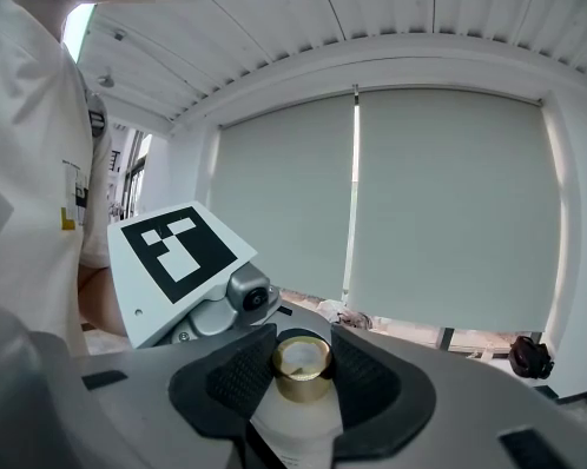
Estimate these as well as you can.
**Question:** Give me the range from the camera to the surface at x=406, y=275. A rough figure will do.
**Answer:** About 1.2m.

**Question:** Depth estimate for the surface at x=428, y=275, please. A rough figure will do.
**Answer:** About 1.1m.

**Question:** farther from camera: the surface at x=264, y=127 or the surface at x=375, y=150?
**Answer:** The surface at x=264, y=127.

